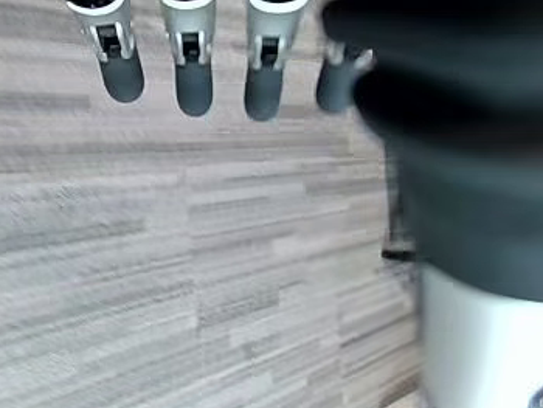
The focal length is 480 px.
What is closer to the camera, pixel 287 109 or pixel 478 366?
pixel 478 366

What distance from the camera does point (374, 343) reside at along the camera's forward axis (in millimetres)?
1088

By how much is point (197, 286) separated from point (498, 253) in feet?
2.354

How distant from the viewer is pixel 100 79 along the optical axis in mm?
653

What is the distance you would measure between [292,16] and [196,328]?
2.300ft

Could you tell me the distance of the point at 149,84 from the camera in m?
0.704

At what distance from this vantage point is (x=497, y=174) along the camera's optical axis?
2.71 inches

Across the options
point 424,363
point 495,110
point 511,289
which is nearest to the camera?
point 495,110

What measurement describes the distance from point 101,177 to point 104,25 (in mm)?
562

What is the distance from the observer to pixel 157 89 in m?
0.712

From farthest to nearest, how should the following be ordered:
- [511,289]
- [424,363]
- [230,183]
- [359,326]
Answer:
[359,326] → [230,183] → [424,363] → [511,289]

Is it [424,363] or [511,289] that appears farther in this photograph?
[424,363]

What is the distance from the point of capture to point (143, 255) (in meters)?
0.710

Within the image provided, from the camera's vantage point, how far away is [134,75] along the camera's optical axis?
0.163 m

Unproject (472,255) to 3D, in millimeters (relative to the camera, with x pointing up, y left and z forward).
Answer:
(-9, -35, 85)

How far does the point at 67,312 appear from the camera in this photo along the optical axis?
640mm

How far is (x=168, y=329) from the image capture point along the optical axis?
74.0 cm

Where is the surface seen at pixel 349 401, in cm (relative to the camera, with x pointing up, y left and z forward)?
(-40.9, -16.5, 102.8)

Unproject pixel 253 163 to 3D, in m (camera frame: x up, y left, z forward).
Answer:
(0.070, 0.029, 0.842)

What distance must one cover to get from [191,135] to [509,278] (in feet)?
2.300

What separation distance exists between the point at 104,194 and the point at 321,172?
0.444 meters

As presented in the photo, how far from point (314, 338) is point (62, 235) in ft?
1.731

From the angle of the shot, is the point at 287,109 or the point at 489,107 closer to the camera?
the point at 489,107
